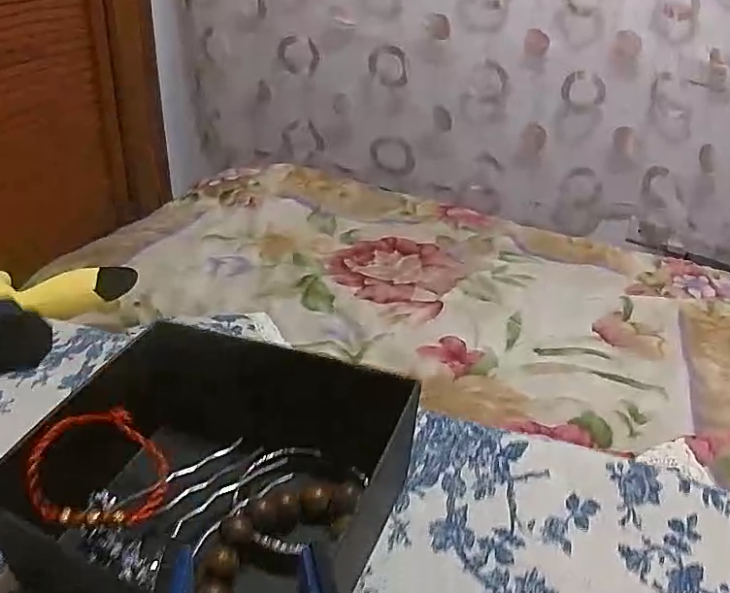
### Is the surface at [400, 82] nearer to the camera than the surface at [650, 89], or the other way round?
The surface at [650, 89].

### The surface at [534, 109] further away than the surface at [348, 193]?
Yes.

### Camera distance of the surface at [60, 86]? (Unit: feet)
Around 3.5 ft.

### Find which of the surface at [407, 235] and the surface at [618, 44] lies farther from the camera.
The surface at [618, 44].

